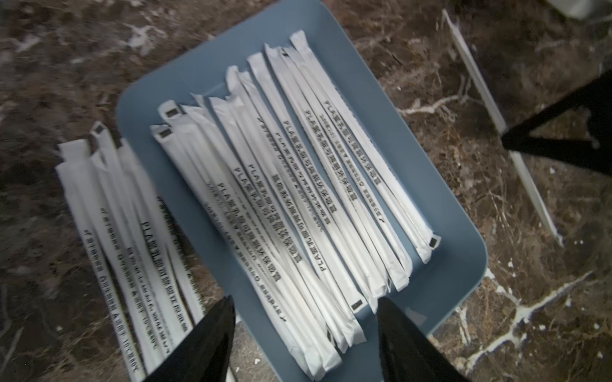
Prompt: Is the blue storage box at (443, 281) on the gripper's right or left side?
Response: right

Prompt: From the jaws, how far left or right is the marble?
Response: 23.4 centimetres to the right

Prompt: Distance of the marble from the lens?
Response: about 21.8 centimetres

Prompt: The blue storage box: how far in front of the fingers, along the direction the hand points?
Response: about 7.0 centimetres

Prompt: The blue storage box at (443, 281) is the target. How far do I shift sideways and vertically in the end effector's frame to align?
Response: 12.6 centimetres to the right / 6.8 centimetres down

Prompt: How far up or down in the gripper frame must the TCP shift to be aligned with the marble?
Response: 13.3 centimetres down

